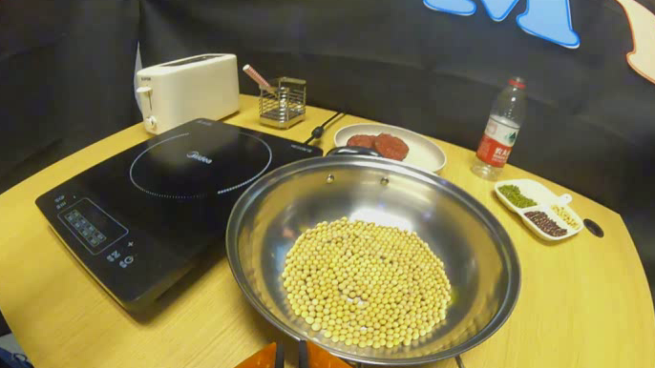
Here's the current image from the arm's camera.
I want the depth gap: how far behind the spot at [124, 225] is the spot at [317, 25]? Use centimeters.
Around 41.4 cm.

Quick check: how far is the spot at [386, 13] from the spot at [124, 225]? Use centimeters.
Around 68.8 cm.

What's the straight distance from the spot at [317, 25] over to the spot at [154, 159]? Use centimeters.
Around 54.9 cm.

does the camera sit more than 10 cm from the spot at [258, 224]
Yes.

How much more remote from the camera is the spot at [386, 13] than the spot at [202, 233]? Use centimeters.
Around 32.9 cm.

